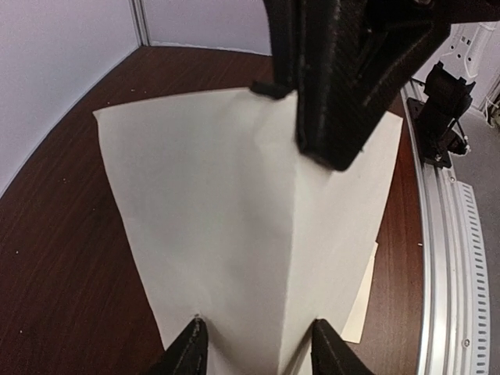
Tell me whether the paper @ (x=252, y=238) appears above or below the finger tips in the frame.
above
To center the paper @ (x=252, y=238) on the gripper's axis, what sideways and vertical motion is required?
left by 0.002 meters and up by 0.050 meters
